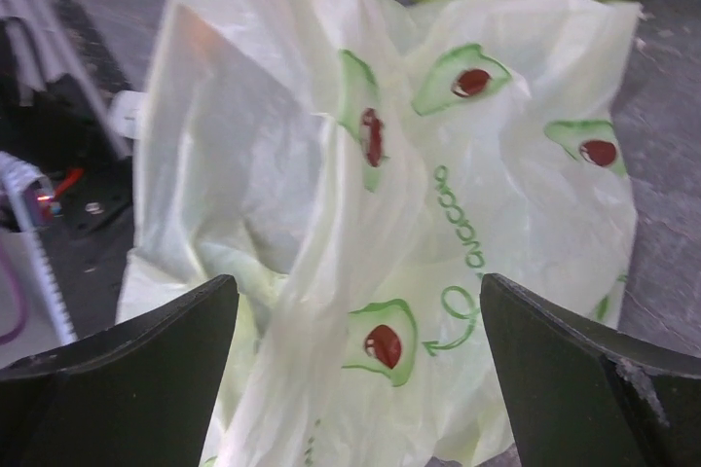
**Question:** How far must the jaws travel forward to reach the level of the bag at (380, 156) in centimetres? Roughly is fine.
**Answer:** 5 centimeters

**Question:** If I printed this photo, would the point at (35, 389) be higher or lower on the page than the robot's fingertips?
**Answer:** lower

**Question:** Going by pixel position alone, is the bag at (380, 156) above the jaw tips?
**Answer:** yes

